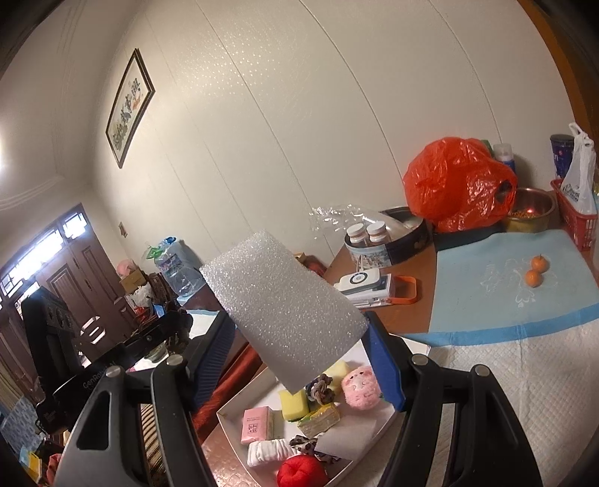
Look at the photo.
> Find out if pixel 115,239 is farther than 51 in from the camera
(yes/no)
Yes
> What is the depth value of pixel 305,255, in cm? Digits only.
110.0
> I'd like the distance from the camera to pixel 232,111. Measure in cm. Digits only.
84.5
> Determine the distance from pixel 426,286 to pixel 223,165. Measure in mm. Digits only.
1012
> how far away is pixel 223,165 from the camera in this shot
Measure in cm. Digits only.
103.8
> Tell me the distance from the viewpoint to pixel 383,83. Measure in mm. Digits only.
542
